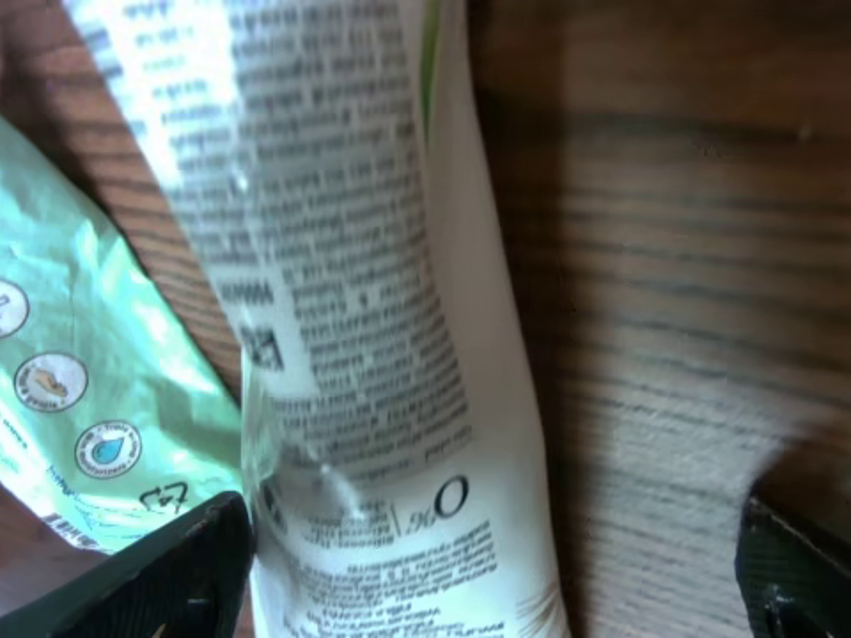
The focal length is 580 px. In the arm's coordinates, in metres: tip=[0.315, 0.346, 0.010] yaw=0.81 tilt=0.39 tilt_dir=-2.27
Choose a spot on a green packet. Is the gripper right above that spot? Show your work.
Green packet: pixel (80, 396)
Going straight down, the gripper lands at: (493, 527)
Error right in the picture ≈ -0.098 m
Error up in the picture ≈ 0.002 m
Picture right, in the arm's axes = (cos(yaw), sin(yaw)) = (cos(0.81), sin(0.81)) = (0.689, 0.724)
Picture up, in the arm's axes = (-sin(yaw), cos(yaw)) = (-0.724, 0.689)
Move = error right · picture right + error up · picture up = -0.098 · (0.689, 0.724) + 0.002 · (-0.724, 0.689) = (-0.069, -0.070) m
Goal = tip + move = (0.315, 0.346) + (-0.069, -0.070) = (0.246, 0.276) m
Length of the move = √((-0.069)² + (-0.070)²) = 0.098 m
Lined up (within 0.02 m)? 0.098 ≥ 0.02, so no
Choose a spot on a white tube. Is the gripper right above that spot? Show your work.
White tube: pixel (296, 100)
Going straight down, the gripper lands at: (493, 527)
Error right in the picture ≈ -0.013 m
Error up in the picture ≈ 0.068 m
Picture right, in the arm's axes = (cos(yaw), sin(yaw)) = (cos(0.81), sin(0.81)) = (0.689, 0.724)
Picture up, in the arm's axes = (-sin(yaw), cos(yaw)) = (-0.724, 0.689)
Move = error right · picture right + error up · picture up = -0.013 · (0.689, 0.724) + 0.068 · (-0.724, 0.689) = (-0.058, 0.037) m
Goal = tip + move = (0.315, 0.346) + (-0.058, 0.037) = (0.257, 0.383) m
Length of the move = √((-0.058)² + 0.037²) = 0.069 m
Lined up (within 0.02 m)? 0.069 ≥ 0.02, so no
